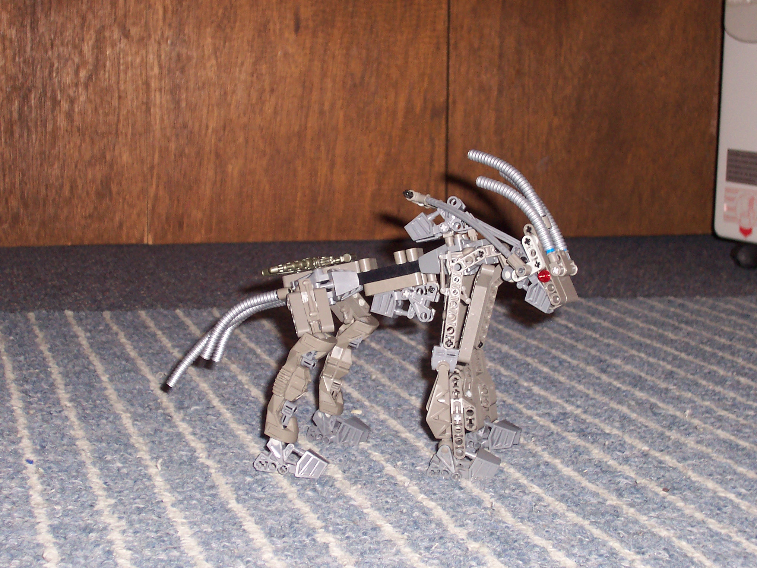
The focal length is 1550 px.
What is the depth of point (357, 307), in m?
0.925
